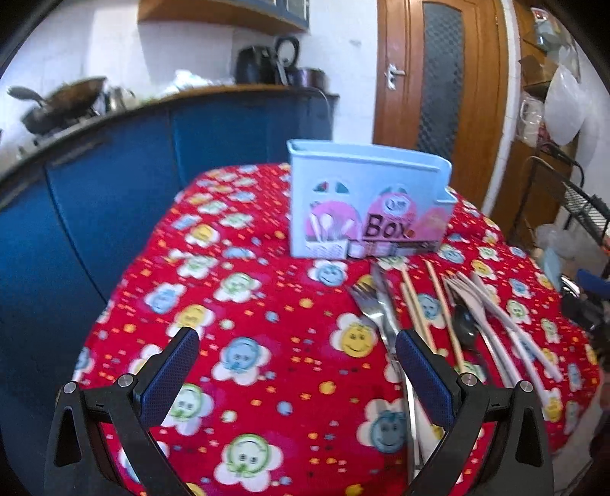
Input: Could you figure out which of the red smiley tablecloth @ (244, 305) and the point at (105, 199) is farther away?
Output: point at (105, 199)
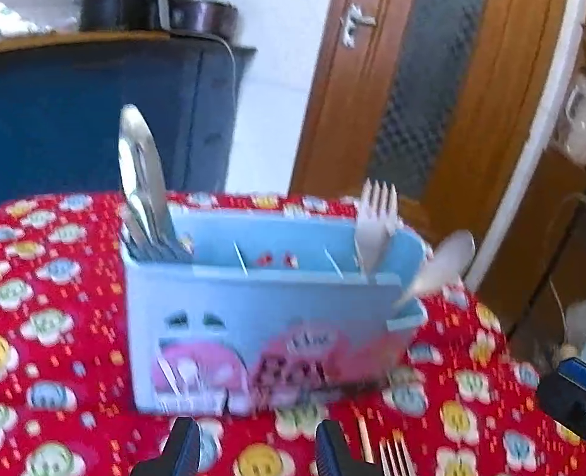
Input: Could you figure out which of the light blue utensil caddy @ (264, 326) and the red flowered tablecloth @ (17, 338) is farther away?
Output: red flowered tablecloth
